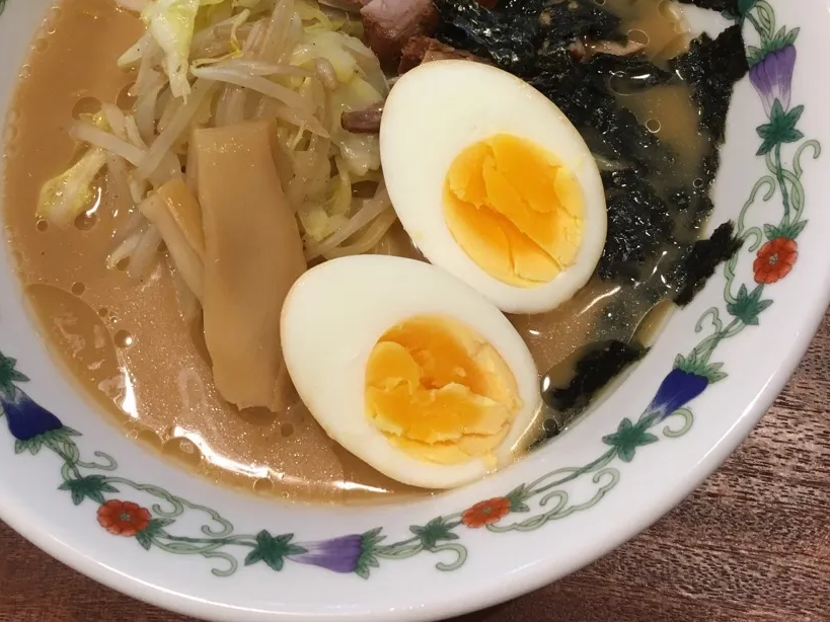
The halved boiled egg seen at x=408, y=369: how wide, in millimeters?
39 mm, roughly.
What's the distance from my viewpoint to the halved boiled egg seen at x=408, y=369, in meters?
Somewhere near 0.222 m.
